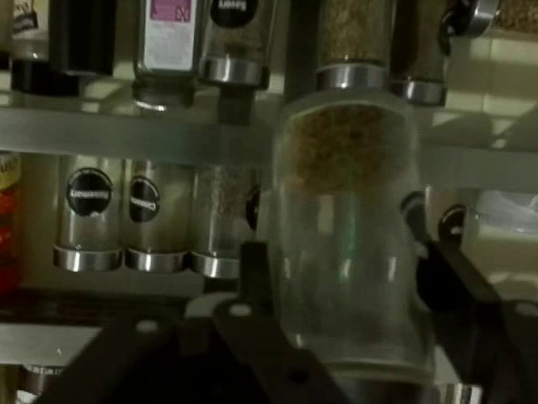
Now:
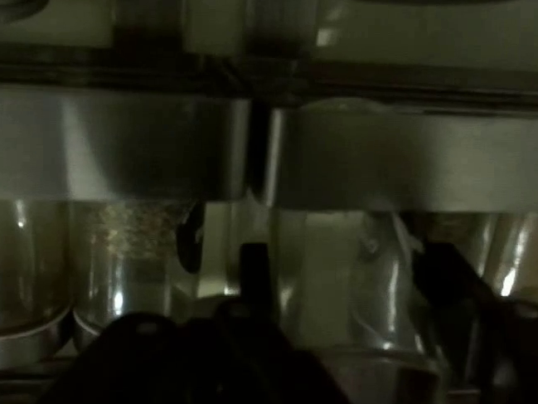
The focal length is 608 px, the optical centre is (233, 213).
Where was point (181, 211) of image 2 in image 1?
[249, 194]
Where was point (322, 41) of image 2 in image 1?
hidden
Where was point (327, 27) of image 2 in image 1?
hidden
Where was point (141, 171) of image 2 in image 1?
[235, 155]
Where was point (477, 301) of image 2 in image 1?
on the gripper
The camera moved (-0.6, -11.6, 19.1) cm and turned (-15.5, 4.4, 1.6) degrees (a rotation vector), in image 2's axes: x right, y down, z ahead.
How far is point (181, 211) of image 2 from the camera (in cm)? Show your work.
Match in image 1: (249, 194)
Lens distortion: small
Corrected for the turn = (249, 194) rotated by (15.5, -4.4, -1.6) degrees = (199, 24)
Shift in y = 24 − 211 = -187 px
Pixels from centre = 24 − 213 = -189 px
Depth = (focal length × move down − pixels from centre × move ahead) ÷ shift = (608 × (-11.6) − (-189) × 19.1) ÷ (-187) = (-7052.8 − (-3609.9)) ÷ (-187) = -3442.9 ÷ (-187) = 18.4 cm
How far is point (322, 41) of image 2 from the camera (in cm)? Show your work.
Match in image 1: hidden, so can't triangulate
Estimated depth ≈ 21.6 cm
